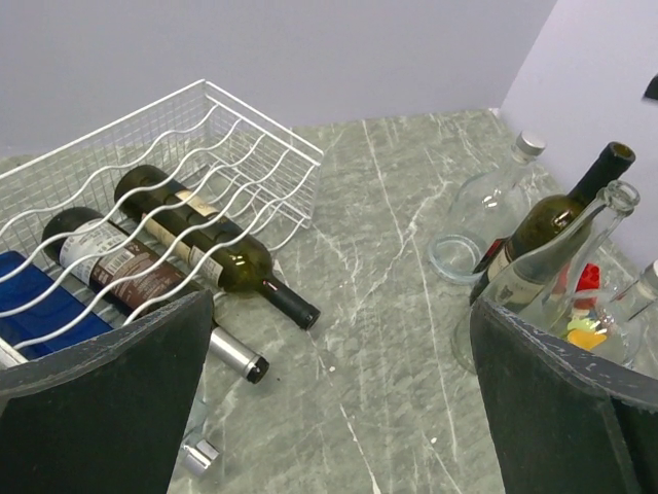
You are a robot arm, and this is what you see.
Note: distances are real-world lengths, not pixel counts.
How far is it from the point at (36, 448) over to the point at (324, 91)? -> 78.0 cm
Out of the point at (273, 281) and the point at (371, 135), which is closer in? -> the point at (273, 281)
closer to camera: the point at (36, 448) or the point at (357, 128)? -> the point at (36, 448)
Tell me if the point at (324, 91) is nearer to the camera than 200 cm. -> yes
Between the point at (585, 412) and the point at (170, 440), which is at greater depth? -> the point at (170, 440)
